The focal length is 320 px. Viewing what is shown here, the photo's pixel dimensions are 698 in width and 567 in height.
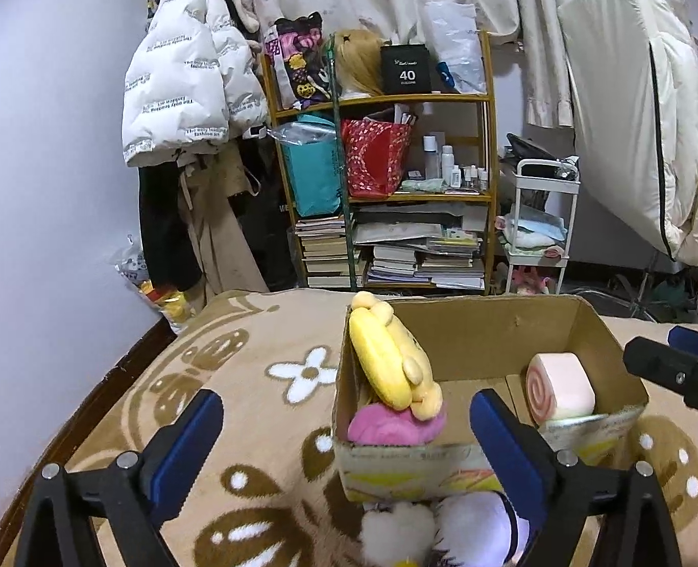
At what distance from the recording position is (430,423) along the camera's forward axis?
230 millimetres

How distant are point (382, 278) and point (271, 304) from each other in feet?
2.144

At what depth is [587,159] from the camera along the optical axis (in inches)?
28.44

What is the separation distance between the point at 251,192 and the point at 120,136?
0.587 metres

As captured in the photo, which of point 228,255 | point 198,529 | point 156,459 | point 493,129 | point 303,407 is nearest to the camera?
point 156,459

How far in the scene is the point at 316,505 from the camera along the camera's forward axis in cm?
22.0

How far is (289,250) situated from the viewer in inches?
46.12

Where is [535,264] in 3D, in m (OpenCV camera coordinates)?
(0.543, -0.064, 0.805)

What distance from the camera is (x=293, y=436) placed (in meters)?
0.282

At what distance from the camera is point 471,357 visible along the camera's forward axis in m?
0.301

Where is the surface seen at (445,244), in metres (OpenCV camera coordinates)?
(0.323, -0.134, 1.020)

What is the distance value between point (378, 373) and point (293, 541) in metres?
0.164

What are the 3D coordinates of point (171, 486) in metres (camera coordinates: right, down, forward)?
(-0.046, 0.051, 0.059)

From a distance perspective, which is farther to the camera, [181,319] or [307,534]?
[181,319]

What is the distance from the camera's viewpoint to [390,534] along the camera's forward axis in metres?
0.159

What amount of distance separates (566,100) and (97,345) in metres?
1.779

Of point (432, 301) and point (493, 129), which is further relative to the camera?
point (493, 129)

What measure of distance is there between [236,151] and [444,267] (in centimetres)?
83.0

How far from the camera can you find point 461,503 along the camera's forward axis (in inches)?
7.00

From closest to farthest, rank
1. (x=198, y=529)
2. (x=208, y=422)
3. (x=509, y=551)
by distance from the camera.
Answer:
(x=208, y=422), (x=509, y=551), (x=198, y=529)

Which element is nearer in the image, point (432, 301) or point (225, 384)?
point (432, 301)

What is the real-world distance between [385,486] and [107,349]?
1.145 metres

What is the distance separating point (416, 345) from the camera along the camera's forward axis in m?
0.226
